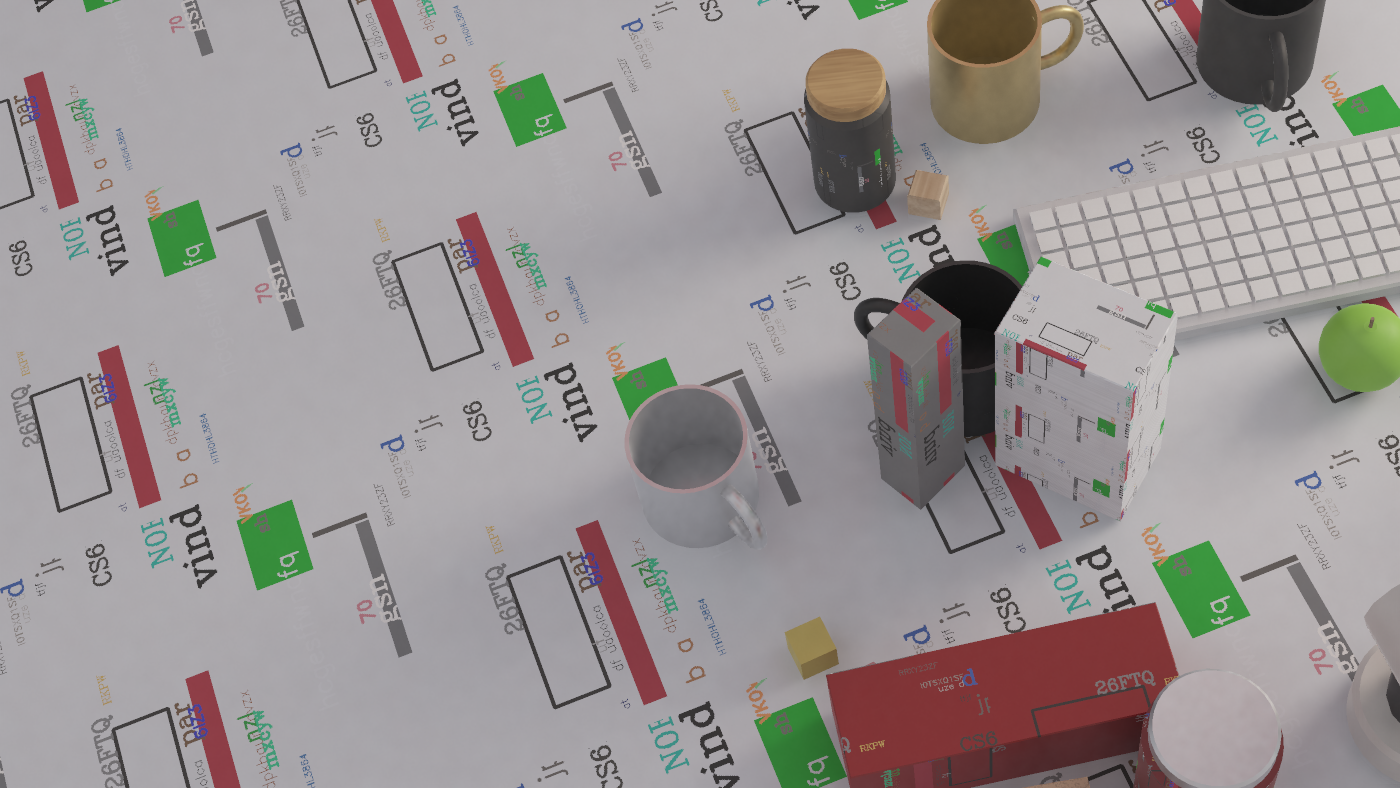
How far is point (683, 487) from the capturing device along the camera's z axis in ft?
5.094

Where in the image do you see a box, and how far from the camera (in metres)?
[918,397], 1.400 metres

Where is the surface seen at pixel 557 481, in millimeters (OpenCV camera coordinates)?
(-100, 61, 1571)

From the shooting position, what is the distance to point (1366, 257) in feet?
5.137

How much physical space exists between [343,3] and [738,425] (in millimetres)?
555

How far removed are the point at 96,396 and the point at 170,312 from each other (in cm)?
8.4

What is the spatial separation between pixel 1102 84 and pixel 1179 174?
10.8cm

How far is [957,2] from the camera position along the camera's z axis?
1.647 m

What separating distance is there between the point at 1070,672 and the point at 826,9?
0.612m

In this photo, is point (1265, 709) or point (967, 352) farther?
point (967, 352)

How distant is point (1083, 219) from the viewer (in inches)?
63.47

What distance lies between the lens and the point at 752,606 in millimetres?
1506

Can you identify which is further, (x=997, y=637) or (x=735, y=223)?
(x=735, y=223)

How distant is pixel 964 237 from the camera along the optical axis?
1.633 meters

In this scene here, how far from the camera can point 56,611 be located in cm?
156.6

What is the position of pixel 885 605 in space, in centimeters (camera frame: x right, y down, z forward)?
(12.4, 14.1, 149.5)

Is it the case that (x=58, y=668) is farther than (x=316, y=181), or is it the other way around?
(x=316, y=181)

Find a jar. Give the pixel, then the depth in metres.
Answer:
(850, 130), 1.561 metres

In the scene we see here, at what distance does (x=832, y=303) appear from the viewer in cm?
161.8
